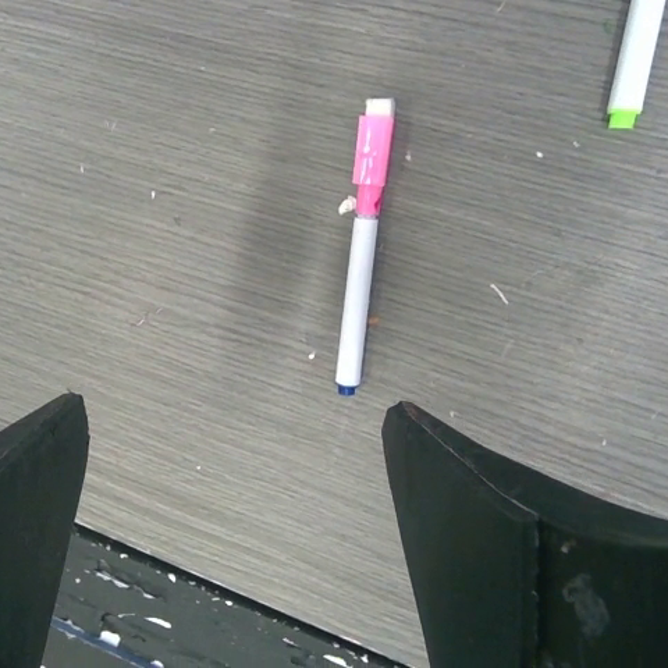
**Question:** my fingertips and the pink-capped pen near <373, 138>, less than 20 cm apart?
[A] Yes [B] No
**Answer:** [A] Yes

**Question:** To center the gripper on the neon green cap near <624, 117>, go left or right?
[A] right [B] left
**Answer:** [A] right

**Question:** Do I correct left or right to get aligned with the white pen near <632, 54>?
[A] right [B] left
**Answer:** [A] right

